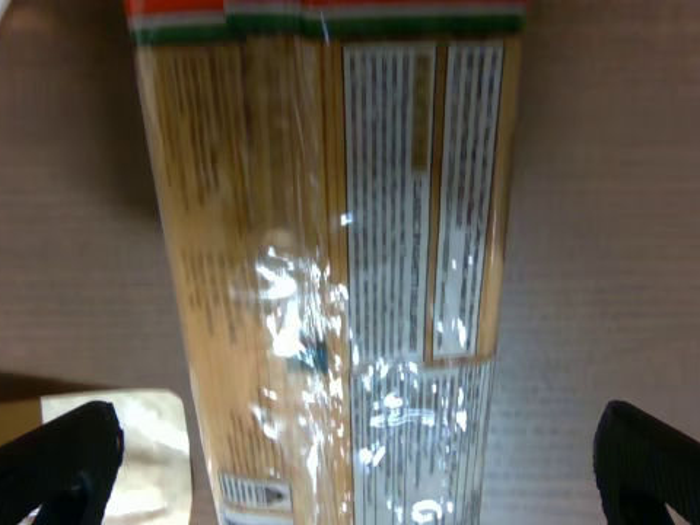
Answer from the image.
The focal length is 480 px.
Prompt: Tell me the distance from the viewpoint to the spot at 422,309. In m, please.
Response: about 0.116 m

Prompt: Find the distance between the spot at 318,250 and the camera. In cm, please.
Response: about 10.8 cm

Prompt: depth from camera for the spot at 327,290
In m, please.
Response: about 0.112 m

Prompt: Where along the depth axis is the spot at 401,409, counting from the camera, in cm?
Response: about 12.7 cm

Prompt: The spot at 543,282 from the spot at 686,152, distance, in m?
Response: about 0.052 m

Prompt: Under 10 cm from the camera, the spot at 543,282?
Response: no

